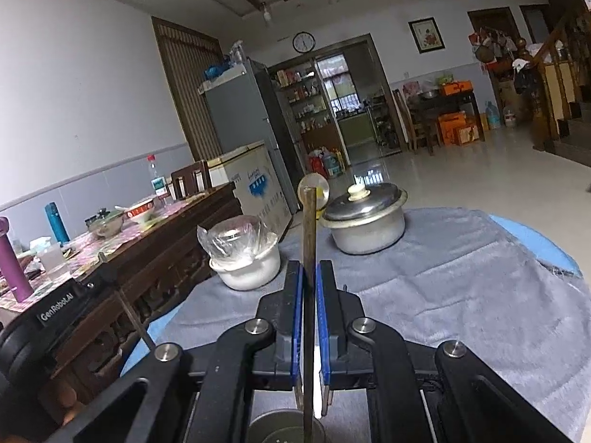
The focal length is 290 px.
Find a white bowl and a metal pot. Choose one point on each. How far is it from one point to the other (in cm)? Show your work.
White bowl: at (253, 276), depth ≈ 64.5 cm
Metal pot: at (365, 220), depth ≈ 60.5 cm
Offset in the image plane ≈ 27.7 cm
Depth offset = 64.5 - 60.5 = 4.0 cm
Distance = √(offset in the image plane² + depth offset²) = √(27.7² + 4.0²) = 28.0 cm
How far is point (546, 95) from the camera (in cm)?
212.5
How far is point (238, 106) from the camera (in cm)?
305.3
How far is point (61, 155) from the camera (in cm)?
126.5
